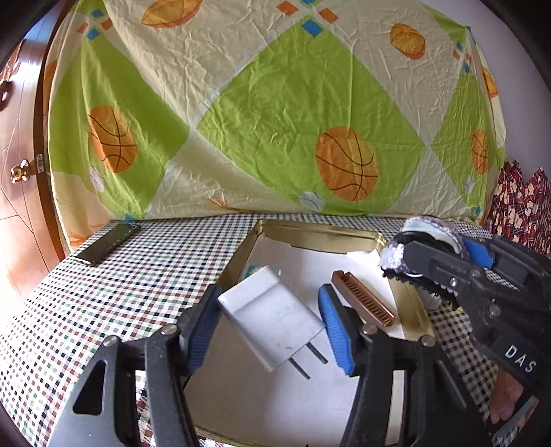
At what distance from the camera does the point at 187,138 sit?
36.6 centimetres

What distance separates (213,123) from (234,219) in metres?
0.205

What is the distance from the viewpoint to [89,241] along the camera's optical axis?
13.23 inches

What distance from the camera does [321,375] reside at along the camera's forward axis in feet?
0.464

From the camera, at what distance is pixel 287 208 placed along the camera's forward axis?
46.6 centimetres

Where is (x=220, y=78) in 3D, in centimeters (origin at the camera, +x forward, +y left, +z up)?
(30.2, 9.1, 28.8)

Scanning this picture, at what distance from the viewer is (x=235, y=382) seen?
13.3 cm

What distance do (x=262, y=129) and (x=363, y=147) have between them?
21.1 cm

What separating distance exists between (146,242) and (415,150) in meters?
0.623

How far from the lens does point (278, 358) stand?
0.085 m

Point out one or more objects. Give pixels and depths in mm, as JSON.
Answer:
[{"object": "white plug adapter", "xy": [270, 318], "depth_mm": 95}, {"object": "checkered table", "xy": [121, 296], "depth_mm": 215}, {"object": "basketball-print sheet", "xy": [276, 113], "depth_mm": 345}, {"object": "gold tray", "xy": [307, 237], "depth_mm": 320}, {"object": "copper harmonica", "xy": [363, 297], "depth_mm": 211}, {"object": "phone", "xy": [108, 244], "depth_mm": 318}]

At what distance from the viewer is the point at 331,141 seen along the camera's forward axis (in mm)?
376

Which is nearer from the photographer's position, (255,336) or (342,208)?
(255,336)

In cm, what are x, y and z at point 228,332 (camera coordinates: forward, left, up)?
(18.0, 3.8, -9.1)

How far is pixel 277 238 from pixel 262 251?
0.040 metres

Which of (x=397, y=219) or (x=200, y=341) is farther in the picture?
(x=397, y=219)

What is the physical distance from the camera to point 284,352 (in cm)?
8.6

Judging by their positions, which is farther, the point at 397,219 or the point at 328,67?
the point at 397,219
